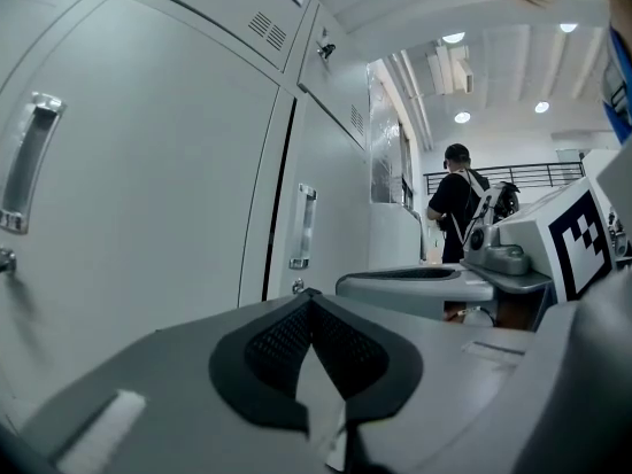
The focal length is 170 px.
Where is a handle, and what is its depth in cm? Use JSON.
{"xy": [299, 261], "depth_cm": 23.9}
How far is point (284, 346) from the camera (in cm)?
7.1
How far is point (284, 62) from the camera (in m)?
0.229
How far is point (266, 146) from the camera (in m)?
0.206
